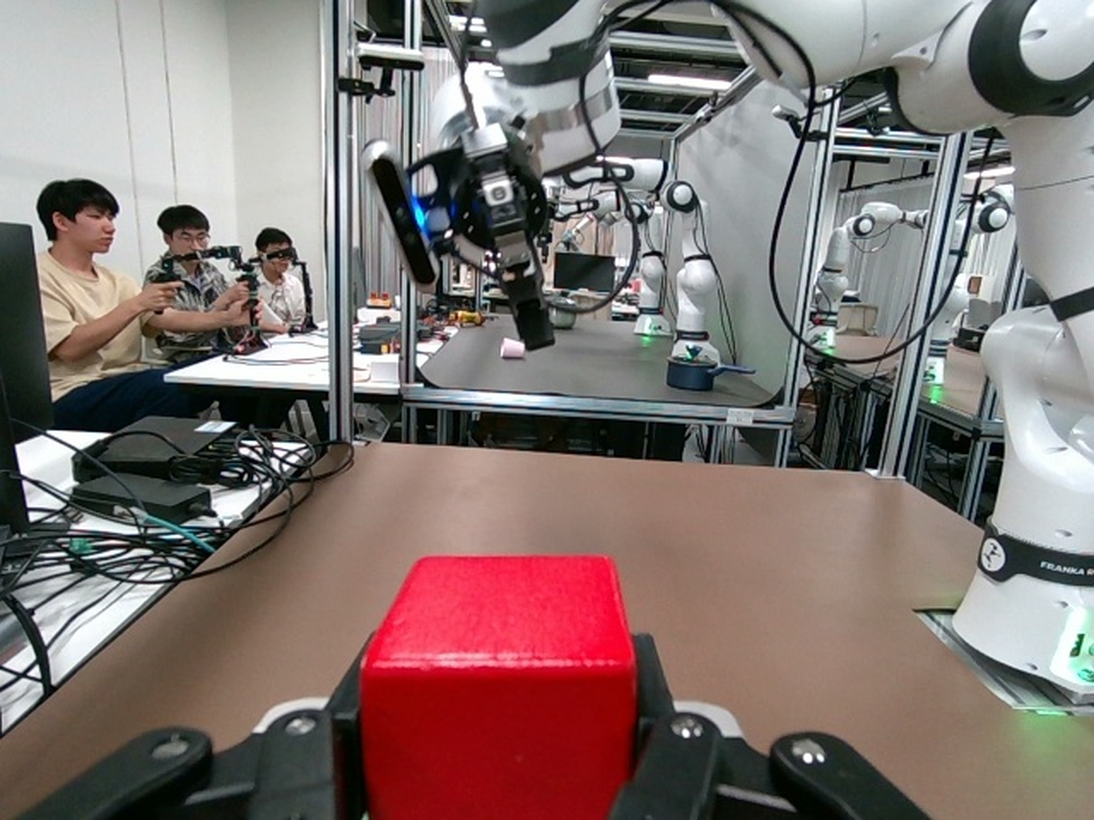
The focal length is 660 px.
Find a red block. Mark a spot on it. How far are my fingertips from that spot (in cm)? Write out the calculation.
Where the fingertips would meet: at (510, 667), depth: about 16.4 cm
Red block: at (499, 684), depth: about 11.7 cm
Ahead = object depth - fingertip depth = 11.7 - 16.4 = -4.7 cm
Right of the fingertips: about 0.1 cm
Down from the fingertips: about -1.5 cm
Total distance = sqrt(ahead^2 + right^2 + down^2) = sqrt((-4.7)^2 + 0.1^2 + (-1.5)^2) = 4.9 cm
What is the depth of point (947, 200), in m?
1.345
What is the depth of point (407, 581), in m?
0.147
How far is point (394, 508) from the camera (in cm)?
112.3
